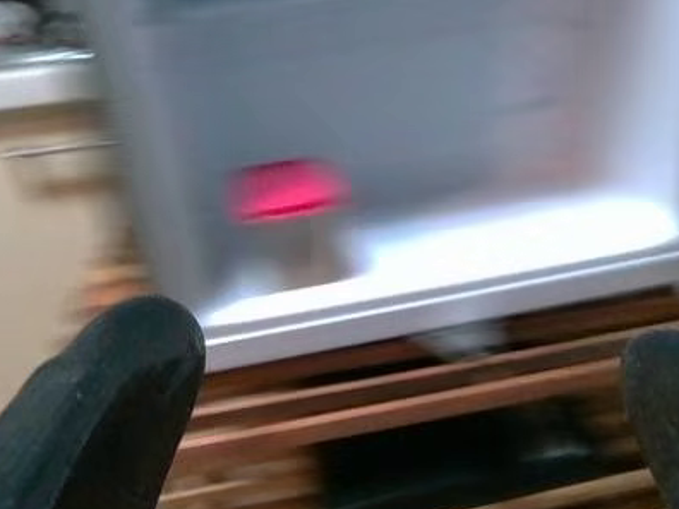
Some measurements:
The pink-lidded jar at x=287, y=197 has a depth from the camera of 49.8 centimetres.
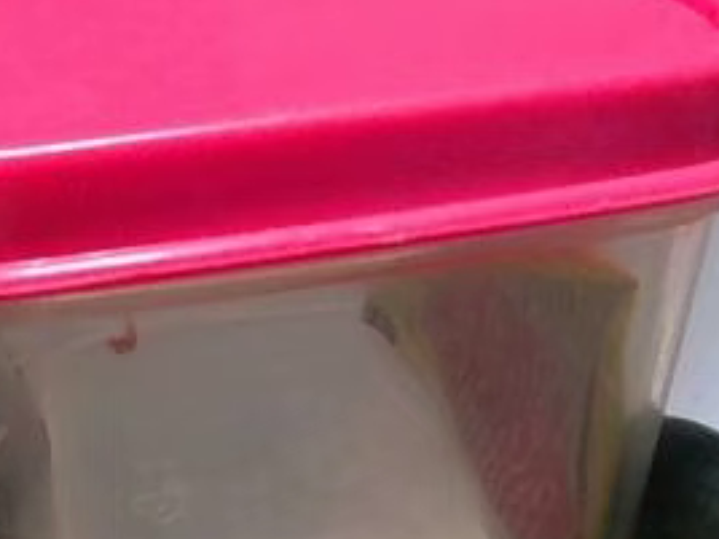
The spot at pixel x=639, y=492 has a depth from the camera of 9.0 centimetres.
